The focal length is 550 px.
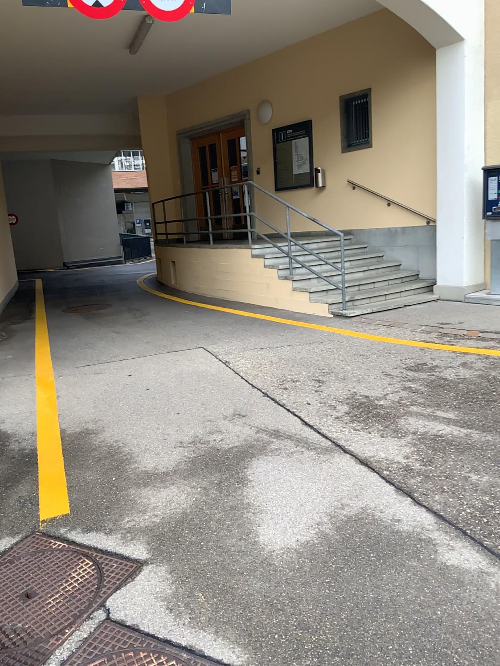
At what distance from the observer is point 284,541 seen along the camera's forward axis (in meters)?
2.59

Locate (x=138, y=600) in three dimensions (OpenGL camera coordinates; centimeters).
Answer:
(-45, -112, -226)

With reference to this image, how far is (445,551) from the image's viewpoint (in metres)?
2.44

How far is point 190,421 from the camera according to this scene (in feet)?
13.3

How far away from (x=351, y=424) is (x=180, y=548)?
1.65 metres

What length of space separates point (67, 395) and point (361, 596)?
3227 mm

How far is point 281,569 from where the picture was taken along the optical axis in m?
2.39

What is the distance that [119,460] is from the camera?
3502 mm

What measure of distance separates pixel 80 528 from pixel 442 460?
204 centimetres

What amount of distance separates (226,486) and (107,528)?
681 mm

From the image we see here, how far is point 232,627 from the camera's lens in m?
2.09

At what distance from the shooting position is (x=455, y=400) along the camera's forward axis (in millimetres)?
4109

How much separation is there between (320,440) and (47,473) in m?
1.69

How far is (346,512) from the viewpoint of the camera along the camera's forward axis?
110 inches

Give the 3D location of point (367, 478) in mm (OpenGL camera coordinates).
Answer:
(662, -858, -3100)

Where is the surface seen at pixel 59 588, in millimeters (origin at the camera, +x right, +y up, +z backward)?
(-813, -1130, -2383)

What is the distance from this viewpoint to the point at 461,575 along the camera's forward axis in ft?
7.49
